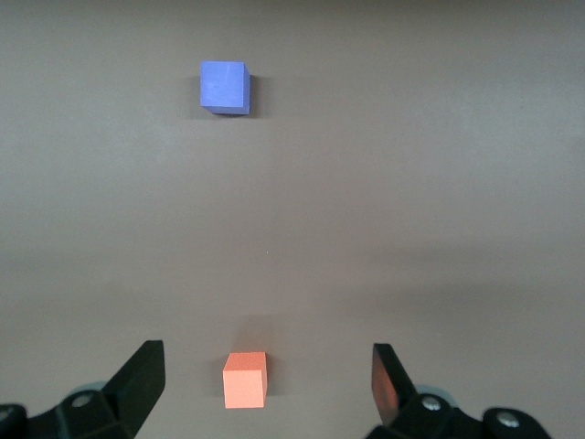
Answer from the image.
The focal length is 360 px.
Q1. Which sideways direction, left or right, would not bring the gripper nearer to the purple block at 224,87 as the camera sees it?
[A] right
[B] left
A1. A

Q2. If a gradient fades the image to black at its bottom edge, which of the orange block at 245,379 or the purple block at 224,87 would be dimmed more?
[A] the orange block
[B] the purple block
A2. A

Q3. In an image editor, if I drag the orange block at 245,379 horizontally until it overlaps the gripper, which direction, left or right, do I drag?
[A] right
[B] left
A3. A

Q4. Sideways bump of the orange block at 245,379 with the gripper: leading edge is right or left, camera view?
[A] left
[B] right
A4. A

